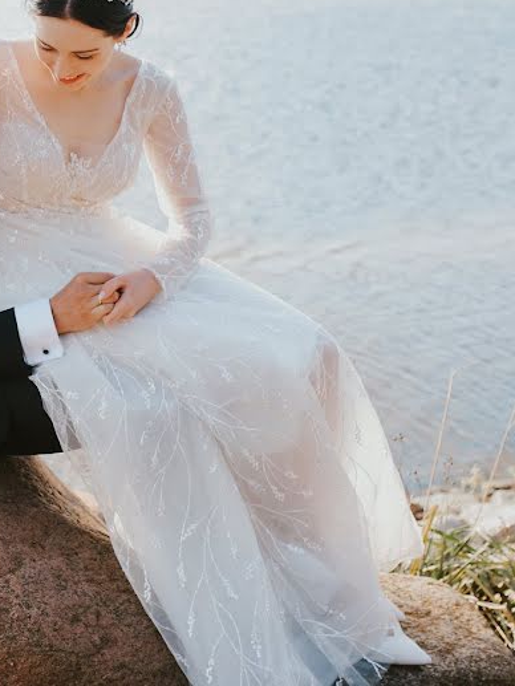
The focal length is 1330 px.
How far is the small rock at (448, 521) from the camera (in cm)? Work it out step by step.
Edges: (432, 525), (468, 525)
Real size ≈ 17.0 cm
Apparent size = 468 − 432 = 36 px
Depth = focal length × real size / apparent size = 1330 × 17.0 / 36 = 628.1 cm
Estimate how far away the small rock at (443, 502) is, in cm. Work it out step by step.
Edges: (412, 505), (475, 498)
Real size ≈ 31.4 cm
Apparent size = √((475 − 412)² + (505 − 498)²) = 63 px
Depth = focal length × real size / apparent size = 1330 × 31.4 / 63 = 662.9 cm
